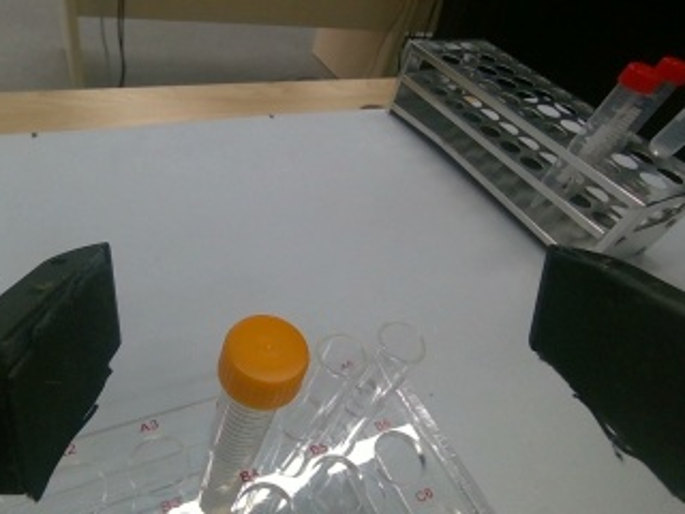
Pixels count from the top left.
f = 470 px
<question>If the orange-capped tube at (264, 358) and the red cap at (675, 69) were lined up directly in front of the lens without changing how far each is from it, which would stay fully visible, the orange-capped tube or the red cap at (675, 69)?</question>
<answer>the orange-capped tube</answer>
<question>A crop window is centered on the red cap at (675, 69). To re-center it on the orange-capped tube, which way should it slide, left or right?</question>
<answer>left</answer>
<question>If I poke the right side of the orange-capped tube, as seen in the image, does it move closer to the red cap at (675, 69)?</question>
<answer>no</answer>
<question>If the robot collected items in top-down order as shown in the photo, which of the orange-capped tube or the red cap at (675, 69) would be collected later?</question>
<answer>the orange-capped tube</answer>
<question>A scanner reads this picture one horizontal line at a time, beginning with the bottom line. Which of the orange-capped tube or the red cap at (675, 69) does it reach first?</question>
<answer>the orange-capped tube</answer>
<question>Dragging the metal test-tube rack at (604, 210) to the left in the image: away from the centre or toward the centre?</question>
<answer>toward the centre</answer>
